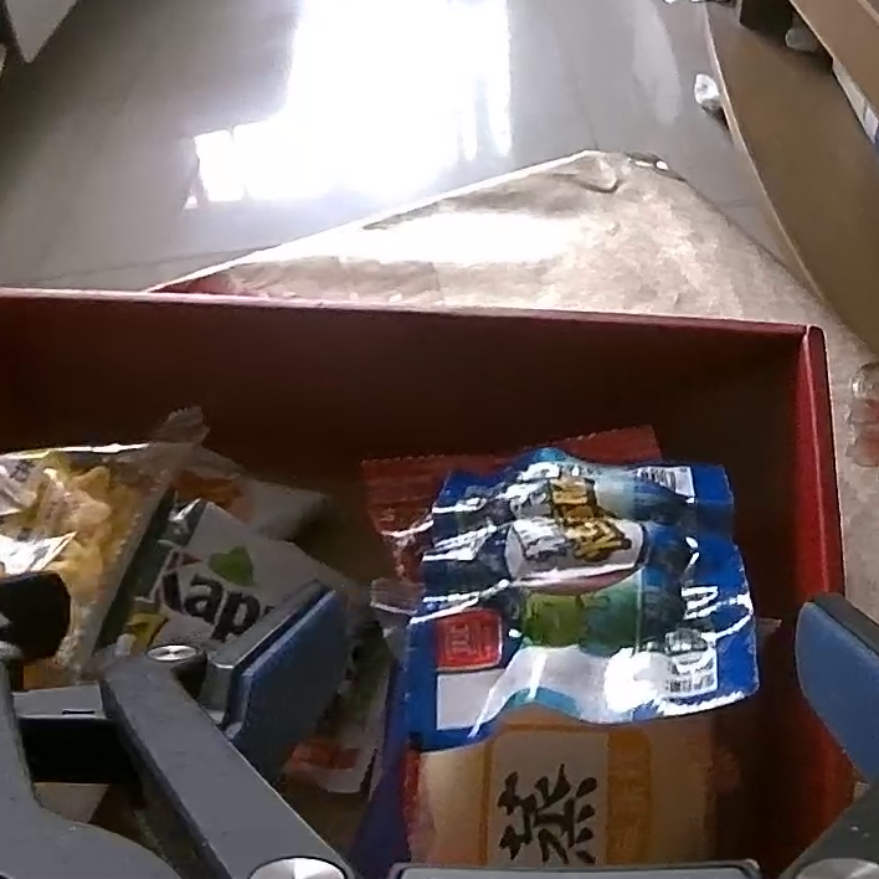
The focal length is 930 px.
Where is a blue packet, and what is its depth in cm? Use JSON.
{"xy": [561, 601], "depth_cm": 17.0}
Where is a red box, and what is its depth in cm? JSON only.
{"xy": [299, 389], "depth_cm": 26.4}
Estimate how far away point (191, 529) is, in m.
0.218
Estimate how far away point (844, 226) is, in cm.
63.6
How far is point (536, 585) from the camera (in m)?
0.177
